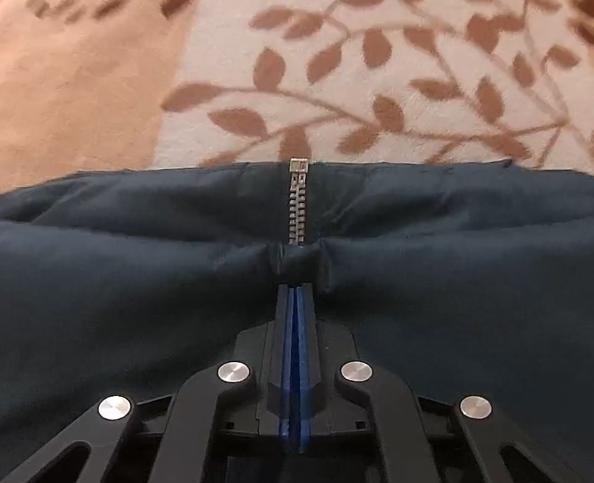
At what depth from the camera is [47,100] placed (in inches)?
8.56

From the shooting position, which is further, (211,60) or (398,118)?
(211,60)

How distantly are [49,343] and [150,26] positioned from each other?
202 millimetres

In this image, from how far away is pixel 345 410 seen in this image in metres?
0.074

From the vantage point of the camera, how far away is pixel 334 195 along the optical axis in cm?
13.4

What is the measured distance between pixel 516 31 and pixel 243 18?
6.03 inches

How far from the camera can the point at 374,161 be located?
5.86 inches

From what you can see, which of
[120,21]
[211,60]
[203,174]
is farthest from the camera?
[120,21]

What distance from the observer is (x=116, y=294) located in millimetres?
123

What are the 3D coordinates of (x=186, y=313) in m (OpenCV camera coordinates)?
(-0.037, 0.025, 0.124)

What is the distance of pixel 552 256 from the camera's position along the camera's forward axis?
4.44 inches

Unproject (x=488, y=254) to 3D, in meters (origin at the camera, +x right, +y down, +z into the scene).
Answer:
(0.064, 0.005, 0.117)

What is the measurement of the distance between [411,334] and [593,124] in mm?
131

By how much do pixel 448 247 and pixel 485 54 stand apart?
103 millimetres

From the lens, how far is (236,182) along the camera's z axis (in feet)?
0.453

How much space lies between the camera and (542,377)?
0.346 feet

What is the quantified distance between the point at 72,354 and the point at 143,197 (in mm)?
68

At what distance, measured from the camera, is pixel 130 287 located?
0.124 meters

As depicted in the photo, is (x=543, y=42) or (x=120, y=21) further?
(x=120, y=21)

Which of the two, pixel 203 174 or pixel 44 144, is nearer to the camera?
pixel 203 174

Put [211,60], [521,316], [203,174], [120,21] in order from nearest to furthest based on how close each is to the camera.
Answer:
[521,316] → [203,174] → [211,60] → [120,21]

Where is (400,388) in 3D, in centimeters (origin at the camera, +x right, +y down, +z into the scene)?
(2.2, 3.1, 7.4)
